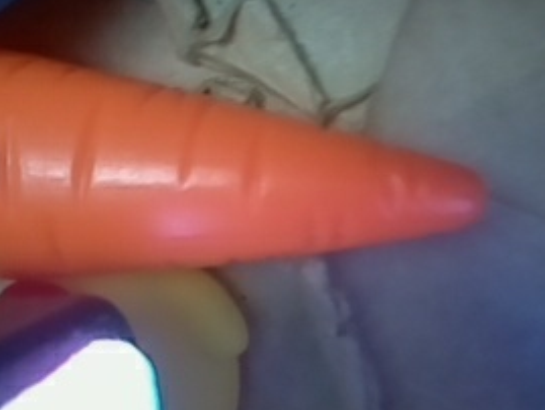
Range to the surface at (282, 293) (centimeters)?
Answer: The surface at (282, 293) sits about 9 centimeters away.
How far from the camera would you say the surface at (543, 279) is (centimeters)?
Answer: I'd estimate 8 centimeters.
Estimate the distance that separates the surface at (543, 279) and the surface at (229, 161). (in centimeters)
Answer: About 4 centimeters, straight-line.
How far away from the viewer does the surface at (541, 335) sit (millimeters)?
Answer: I'd estimate 83 millimeters.
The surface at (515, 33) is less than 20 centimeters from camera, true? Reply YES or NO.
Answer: YES
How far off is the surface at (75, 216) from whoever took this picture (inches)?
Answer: It's 3 inches away.
